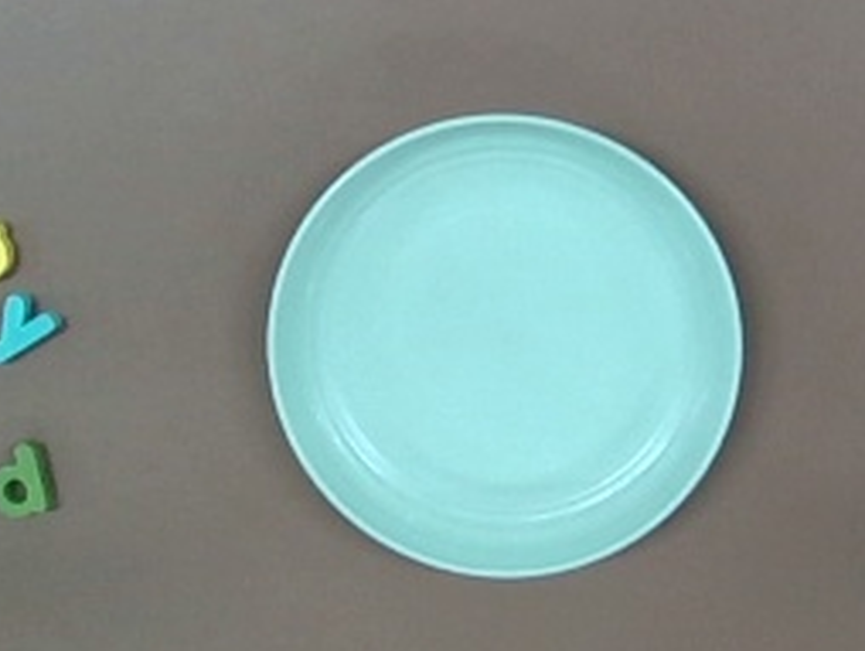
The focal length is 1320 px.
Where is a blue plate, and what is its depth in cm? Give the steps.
Pixel: (505, 325)
Edge pixels: (270, 347), (740, 347)
Apparent size = 740 - 270 = 470 px
Actual size: about 19.7 cm
Distance = focal length * actual size / apparent size = 1320 * 19.7 / 470 = 55.3 cm
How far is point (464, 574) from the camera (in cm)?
59.3
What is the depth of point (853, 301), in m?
0.572
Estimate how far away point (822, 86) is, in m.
0.558
